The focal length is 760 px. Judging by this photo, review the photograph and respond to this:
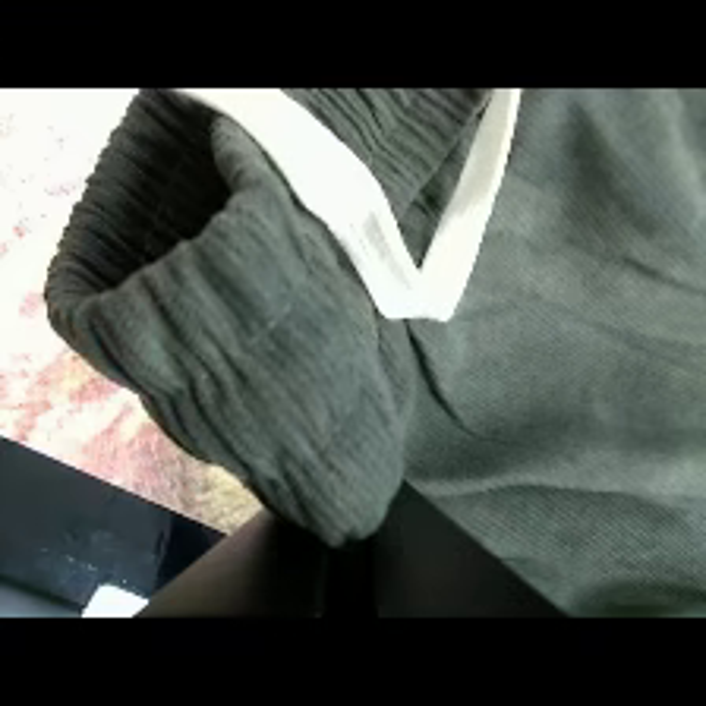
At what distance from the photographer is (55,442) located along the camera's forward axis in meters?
0.214

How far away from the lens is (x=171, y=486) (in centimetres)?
22.1

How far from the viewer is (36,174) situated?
0.193m

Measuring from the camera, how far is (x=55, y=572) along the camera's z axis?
8.82 inches

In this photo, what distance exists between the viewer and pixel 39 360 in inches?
8.15

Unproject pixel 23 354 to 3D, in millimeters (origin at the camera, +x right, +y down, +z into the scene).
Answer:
(-83, -3, 206)

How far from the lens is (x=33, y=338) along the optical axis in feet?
0.673

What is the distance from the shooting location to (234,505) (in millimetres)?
225

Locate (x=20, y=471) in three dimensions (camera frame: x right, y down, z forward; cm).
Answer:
(-8.7, 3.0, 21.3)

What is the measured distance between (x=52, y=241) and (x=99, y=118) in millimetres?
34

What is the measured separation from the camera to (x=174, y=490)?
0.728ft

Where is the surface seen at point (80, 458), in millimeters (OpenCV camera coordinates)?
(-71, 27, 216)

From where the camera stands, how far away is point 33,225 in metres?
0.197
